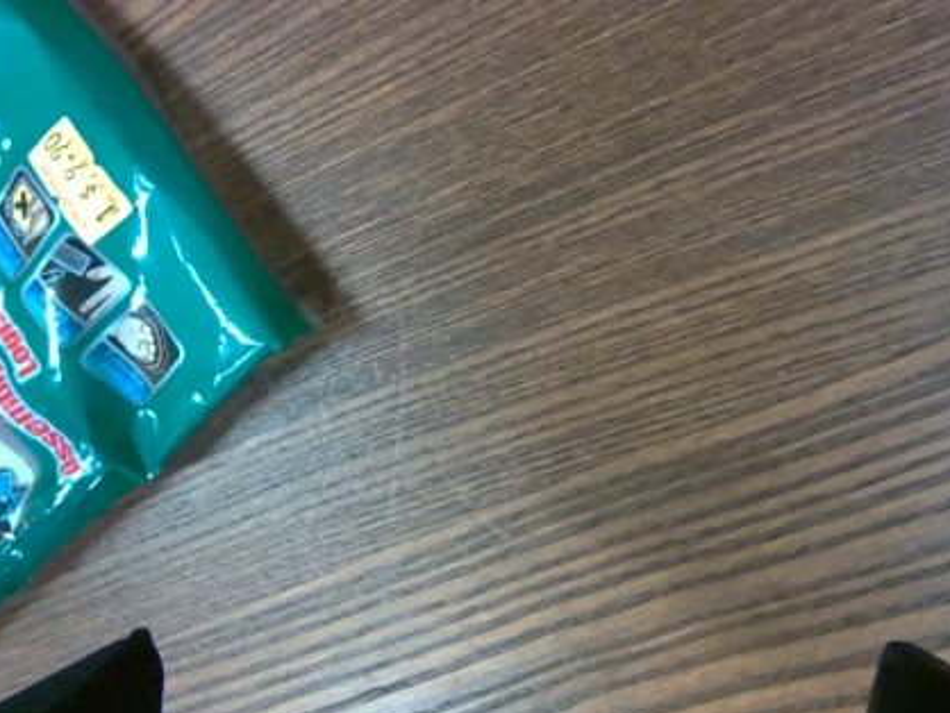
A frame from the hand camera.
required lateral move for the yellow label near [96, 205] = left
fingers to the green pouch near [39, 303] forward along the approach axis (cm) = 7.0
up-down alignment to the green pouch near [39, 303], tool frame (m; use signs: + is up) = 0.029
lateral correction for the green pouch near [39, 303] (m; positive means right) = -0.096
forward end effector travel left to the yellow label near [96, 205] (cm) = 7.2
